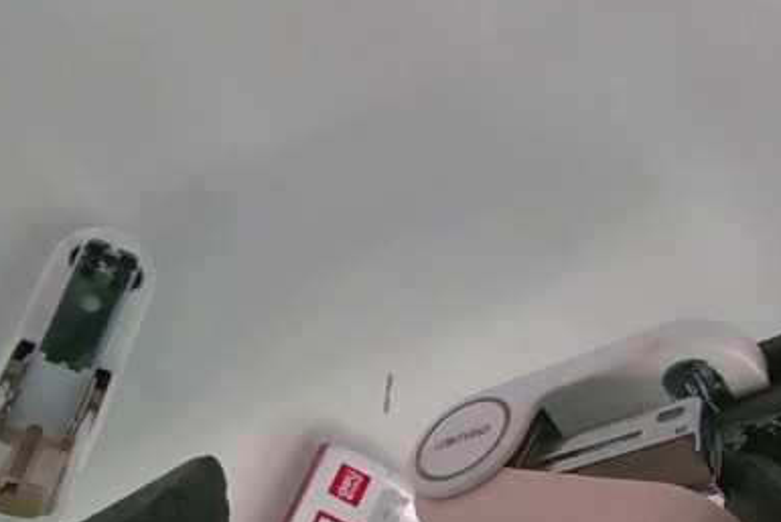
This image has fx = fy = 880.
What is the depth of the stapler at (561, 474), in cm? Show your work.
Real size ≈ 5.6 cm
Endpoints: (412, 463), (719, 487)
Size in the image = √((719 − 412)² + (487 − 463)²) = 308 px
Depth = focal length × real size ÷ size in the image = 880 × 5.6 ÷ 308 = 16.0 cm
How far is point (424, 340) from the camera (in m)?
0.29
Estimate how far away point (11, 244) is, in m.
0.23
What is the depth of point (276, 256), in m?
0.27
